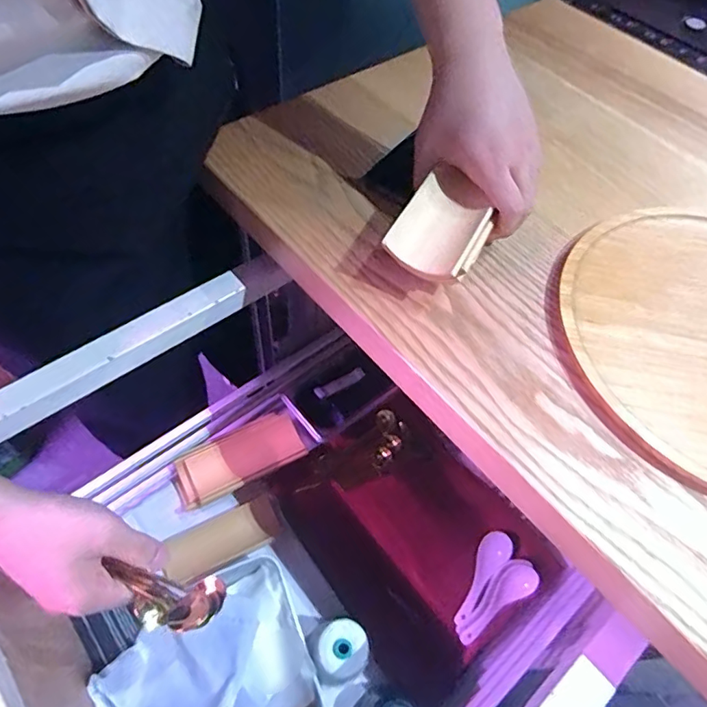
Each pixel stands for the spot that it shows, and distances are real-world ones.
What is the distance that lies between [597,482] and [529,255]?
0.212 meters

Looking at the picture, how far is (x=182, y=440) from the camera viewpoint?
0.726m

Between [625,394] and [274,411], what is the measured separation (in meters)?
0.503

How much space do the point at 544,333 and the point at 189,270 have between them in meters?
0.389

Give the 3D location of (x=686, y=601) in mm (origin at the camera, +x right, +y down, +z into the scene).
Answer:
(206, 154, 322)

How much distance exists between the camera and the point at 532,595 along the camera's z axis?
69.1 cm

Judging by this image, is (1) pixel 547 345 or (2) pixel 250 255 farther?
(2) pixel 250 255

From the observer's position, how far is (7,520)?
0.343 metres

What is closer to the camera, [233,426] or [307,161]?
[307,161]

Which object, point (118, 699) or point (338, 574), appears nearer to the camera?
point (118, 699)

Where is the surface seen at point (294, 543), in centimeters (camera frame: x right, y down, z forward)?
(-8.0, 26.1, 71.2)

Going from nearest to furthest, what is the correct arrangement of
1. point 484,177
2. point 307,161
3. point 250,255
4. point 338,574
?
point 484,177, point 307,161, point 250,255, point 338,574

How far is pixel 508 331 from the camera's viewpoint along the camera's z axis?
42.8 centimetres

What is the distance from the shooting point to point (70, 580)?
1.167 feet

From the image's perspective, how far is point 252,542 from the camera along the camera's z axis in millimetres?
715

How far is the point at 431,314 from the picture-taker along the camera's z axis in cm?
43.1

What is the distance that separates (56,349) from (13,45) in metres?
0.327

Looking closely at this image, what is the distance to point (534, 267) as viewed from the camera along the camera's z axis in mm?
465

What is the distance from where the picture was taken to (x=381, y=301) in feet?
1.422

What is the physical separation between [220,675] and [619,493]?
45.9 centimetres

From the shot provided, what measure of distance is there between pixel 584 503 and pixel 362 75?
51.5 cm

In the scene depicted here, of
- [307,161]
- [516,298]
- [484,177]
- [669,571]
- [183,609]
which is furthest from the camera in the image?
[307,161]

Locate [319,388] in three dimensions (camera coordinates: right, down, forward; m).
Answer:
(-0.053, 0.054, 0.810)
